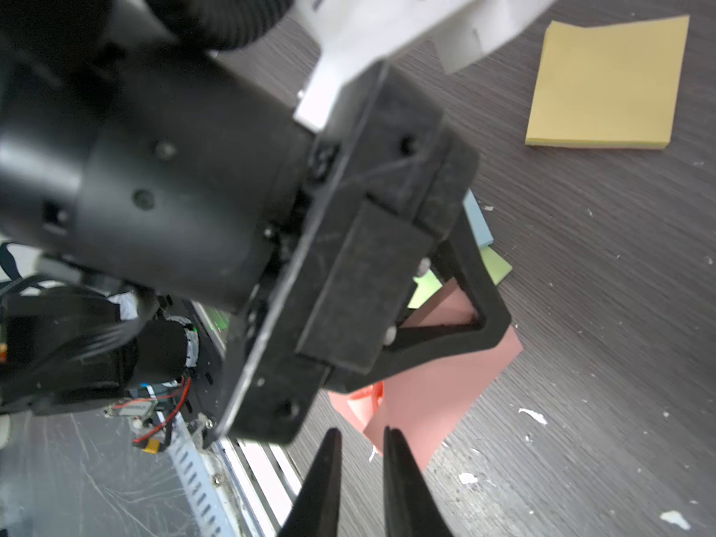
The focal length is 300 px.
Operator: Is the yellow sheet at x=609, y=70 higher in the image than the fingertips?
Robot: yes
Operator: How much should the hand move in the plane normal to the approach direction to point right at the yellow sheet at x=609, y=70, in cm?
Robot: right 15.0 cm, up 10.9 cm
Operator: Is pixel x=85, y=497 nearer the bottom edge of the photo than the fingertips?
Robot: yes
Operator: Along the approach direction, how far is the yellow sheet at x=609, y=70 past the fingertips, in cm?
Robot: approx. 16.0 cm
